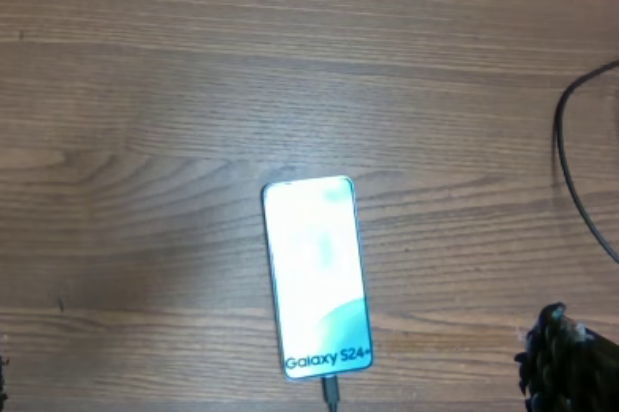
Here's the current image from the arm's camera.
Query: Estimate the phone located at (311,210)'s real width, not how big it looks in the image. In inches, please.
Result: 3.0in
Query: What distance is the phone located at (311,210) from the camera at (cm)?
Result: 42.1cm
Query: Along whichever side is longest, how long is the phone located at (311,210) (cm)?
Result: 15.7cm
